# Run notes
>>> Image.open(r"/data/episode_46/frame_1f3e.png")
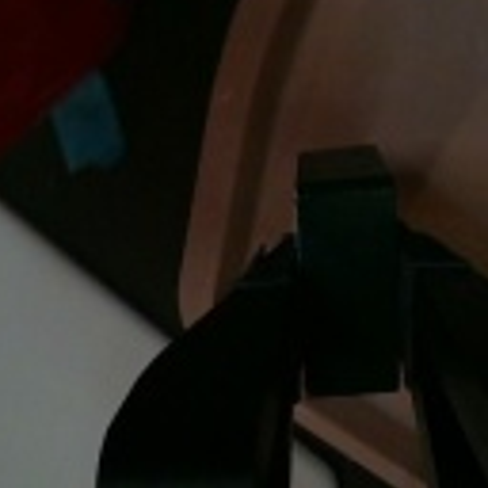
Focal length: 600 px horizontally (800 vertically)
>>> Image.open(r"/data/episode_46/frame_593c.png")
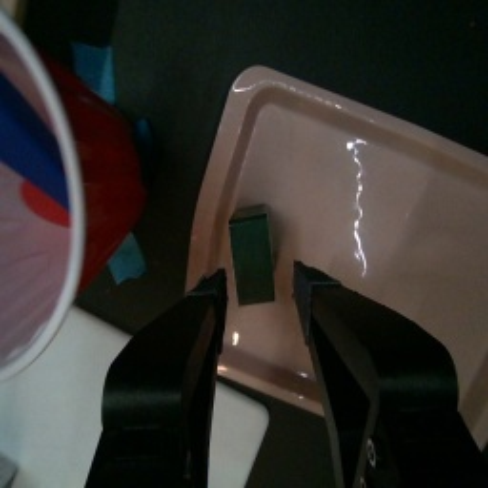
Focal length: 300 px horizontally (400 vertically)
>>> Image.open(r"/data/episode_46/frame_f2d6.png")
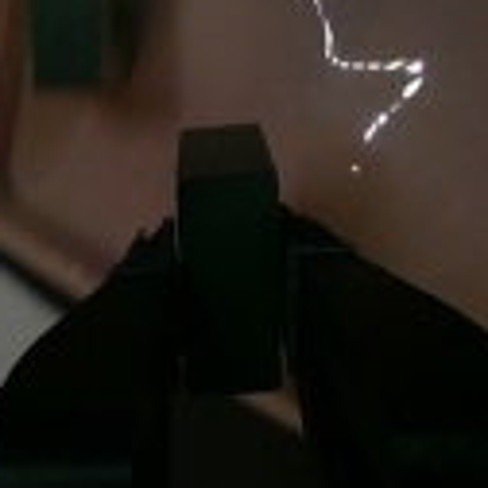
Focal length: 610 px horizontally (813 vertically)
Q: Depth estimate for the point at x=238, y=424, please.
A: The distance between the camera and the point at x=238, y=424 comes out to 22.6 cm.
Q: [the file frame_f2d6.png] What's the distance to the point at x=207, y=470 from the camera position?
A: The distance between the lens and the point at x=207, y=470 is 22.9 cm.
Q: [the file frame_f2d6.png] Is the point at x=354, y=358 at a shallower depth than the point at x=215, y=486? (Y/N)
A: Y
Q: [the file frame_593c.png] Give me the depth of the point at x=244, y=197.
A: The range from the camera to the point at x=244, y=197 is 19.0 cm.
